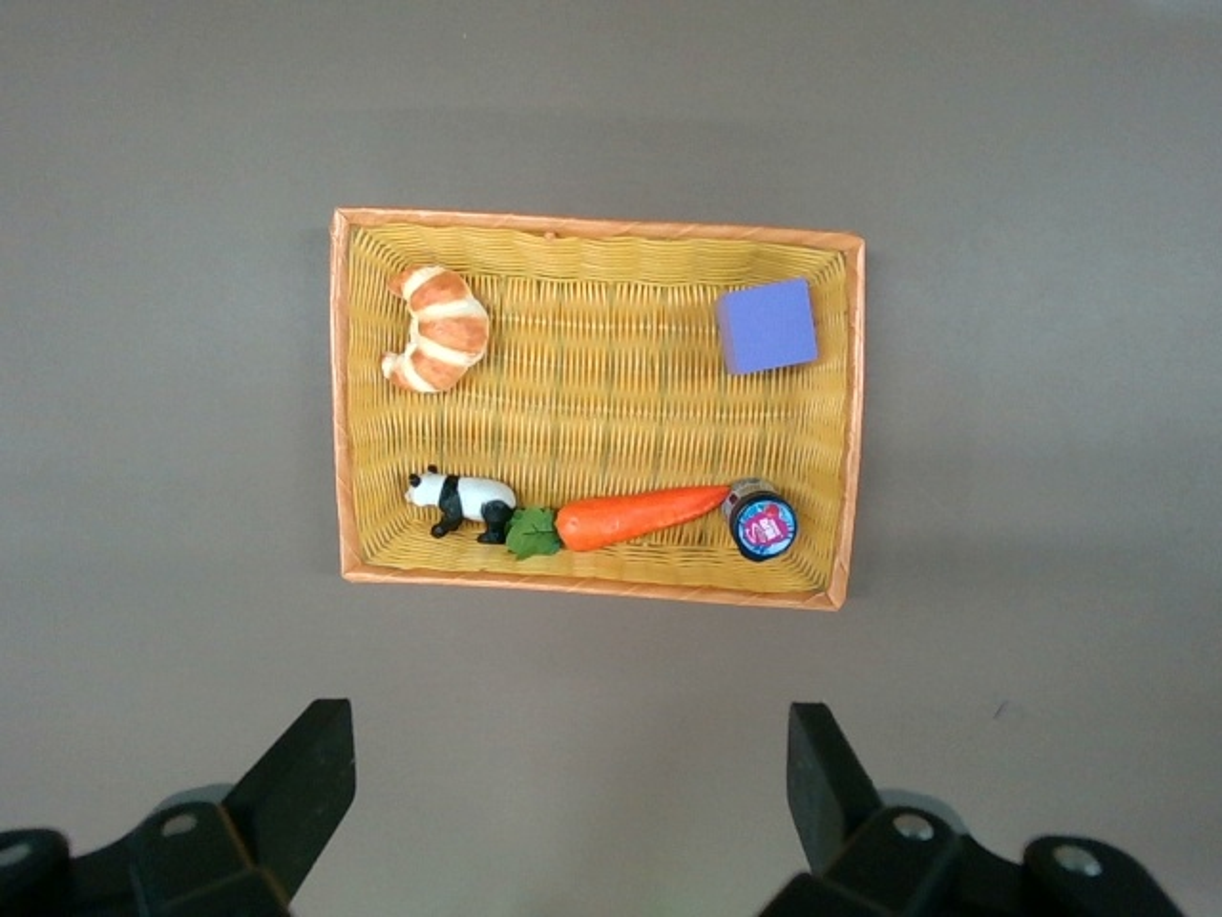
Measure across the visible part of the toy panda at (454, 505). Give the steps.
Real size ≈ 8.8 cm
Edges: (405, 494), (509, 519)
Apparent size = sqrt((509 - 405)^2 + (519 - 494)^2) = 107 px
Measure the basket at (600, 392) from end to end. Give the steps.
Real size ≈ 39.8 cm
Edges: (334, 396), (860, 421)
Apparent size = sqrt((860 - 334)^2 + (421 - 396)^2) = 527 px
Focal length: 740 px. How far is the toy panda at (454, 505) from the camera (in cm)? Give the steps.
Depth = focal length * real size / apparent size = 740 * 8.8 / 107 = 60.9 cm
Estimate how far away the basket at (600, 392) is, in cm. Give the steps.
Depth = focal length * real size / apparent size = 740 * 39.8 / 527 = 55.9 cm
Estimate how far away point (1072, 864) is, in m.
0.094
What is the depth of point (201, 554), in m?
0.640
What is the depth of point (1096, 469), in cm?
61.6
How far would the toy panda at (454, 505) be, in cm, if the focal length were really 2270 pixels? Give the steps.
Depth = focal length * real size / apparent size = 2270 * 8.8 / 107 = 186.7 cm
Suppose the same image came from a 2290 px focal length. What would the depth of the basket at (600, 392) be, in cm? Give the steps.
Depth = focal length * real size / apparent size = 2290 * 39.8 / 527 = 172.9 cm
